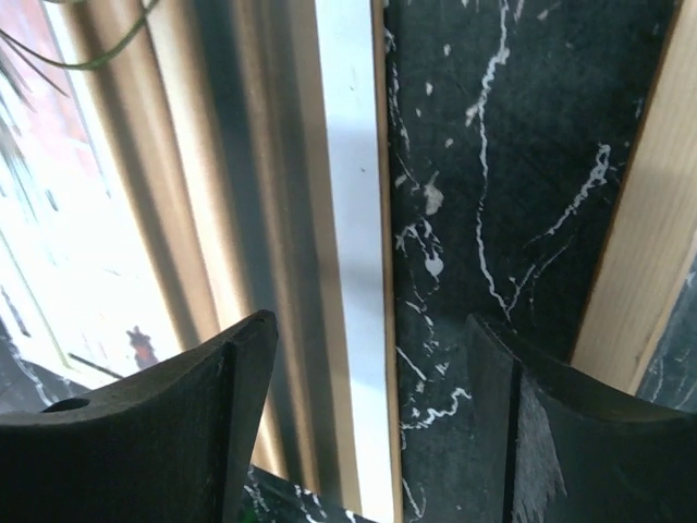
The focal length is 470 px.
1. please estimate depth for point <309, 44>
approx. 12.9 cm
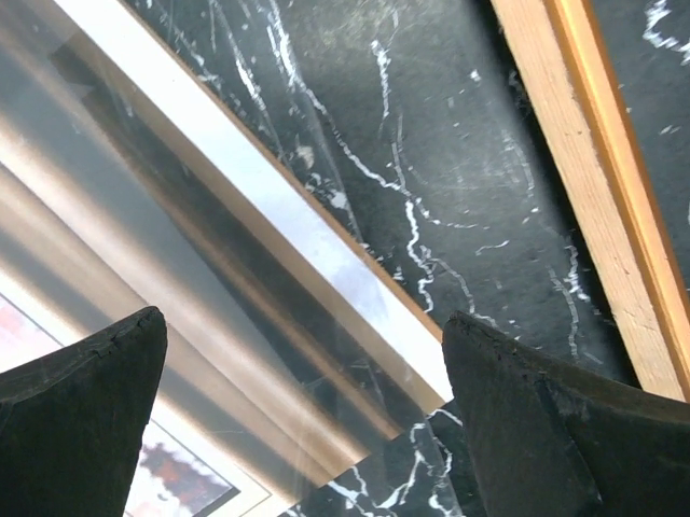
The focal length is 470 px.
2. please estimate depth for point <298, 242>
approx. 19.4 cm
